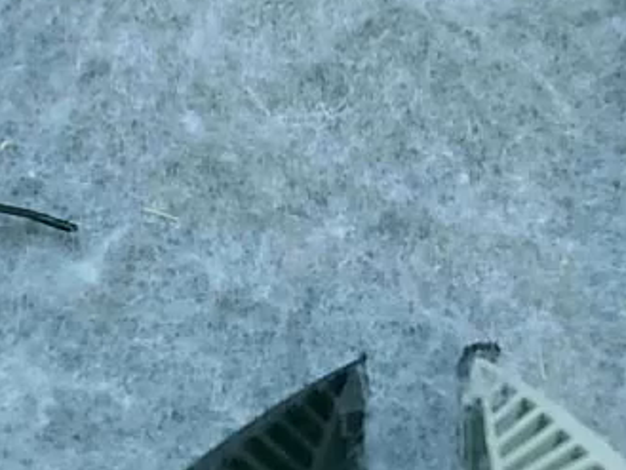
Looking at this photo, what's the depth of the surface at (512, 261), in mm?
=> Estimated at 131mm.
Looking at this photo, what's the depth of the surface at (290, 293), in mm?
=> Estimated at 141mm.
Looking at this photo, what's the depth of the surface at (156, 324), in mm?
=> Estimated at 148mm.
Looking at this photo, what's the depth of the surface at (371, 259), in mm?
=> Estimated at 138mm.
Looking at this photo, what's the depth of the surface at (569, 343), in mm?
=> Estimated at 128mm.
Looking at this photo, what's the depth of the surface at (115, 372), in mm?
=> Estimated at 150mm.
